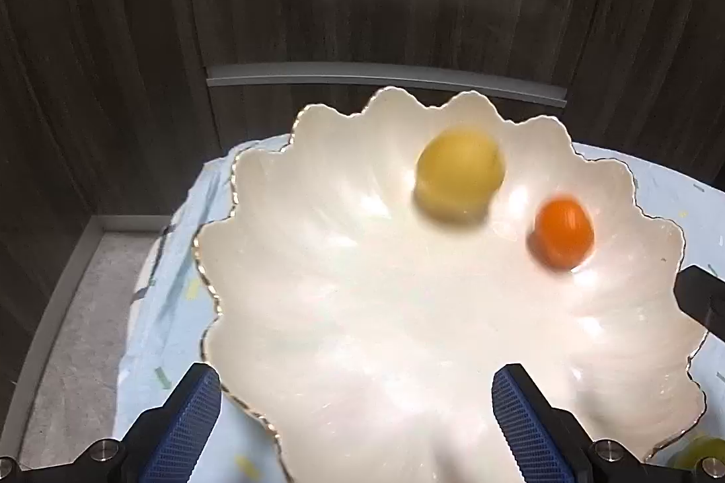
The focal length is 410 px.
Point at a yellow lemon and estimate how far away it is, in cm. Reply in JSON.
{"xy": [461, 164], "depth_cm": 24.8}
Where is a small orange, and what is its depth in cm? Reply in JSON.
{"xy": [564, 236], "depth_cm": 22.6}
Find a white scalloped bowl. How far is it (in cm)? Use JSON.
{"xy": [362, 331], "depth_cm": 22.9}
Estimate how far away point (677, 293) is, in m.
0.194
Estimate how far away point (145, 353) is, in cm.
20.7
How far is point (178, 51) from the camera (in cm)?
52.8
